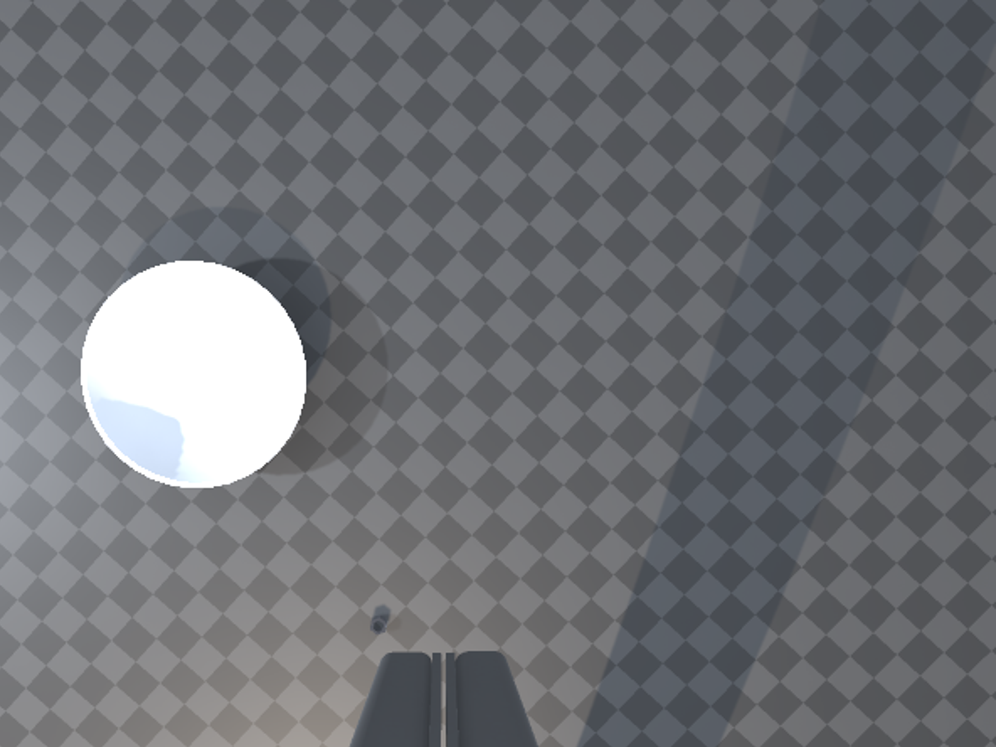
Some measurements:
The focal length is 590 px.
Prompt: Could you tell me the side and height adjustment to line the gripper up with the surface at x=889, y=44?
[A] 26 cm right, then 24 cm up
[B] 26 cm left, then 24 cm up
[C] 26 cm right, then 24 cm down
[D] 26 cm left, then 24 cm down
Response: A

Prompt: Would you say the bowl seen at x=194, y=374 is less than 10 cm from the gripper's fingertips?
[A] Yes
[B] No
Response: B

Prompt: Left or right of the gripper: the nut seen at x=379, y=630?
[A] right
[B] left
Response: B

Prompt: How far left or right should I steer the arm to line up with the surface at x=367, y=172?
[A] 4 cm right
[B] 4 cm left
Response: B

